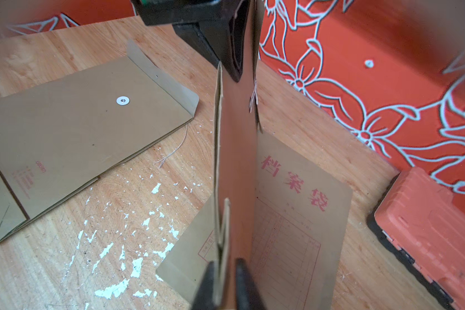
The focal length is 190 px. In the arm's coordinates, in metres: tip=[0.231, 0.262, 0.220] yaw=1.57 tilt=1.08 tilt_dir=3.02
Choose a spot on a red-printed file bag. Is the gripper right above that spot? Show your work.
Red-printed file bag: pixel (297, 232)
Where the gripper would land: (227, 270)
Offset right in the picture ~ 0.173 m
Offset up in the picture ~ 0.083 m
Picture right, in the arm's axes = (cos(yaw), sin(yaw)) = (cos(1.57), sin(1.57)) = (0.001, 1.000)
Picture up, in the arm's axes = (-sin(yaw), cos(yaw)) = (-1.000, 0.001)
Move = offset right * picture right + offset up * picture up = 0.173 * (0.001, 1.000) + 0.083 * (-1.000, 0.001) = (-0.083, 0.173) m
Goal = tip + move = (0.231, 0.262) + (-0.083, 0.173) = (0.148, 0.435) m
Length of the move = sqrt((-0.083)**2 + 0.173**2) = 0.192 m
Lined up (within 0.02 m)? 0.192 >= 0.02, so no
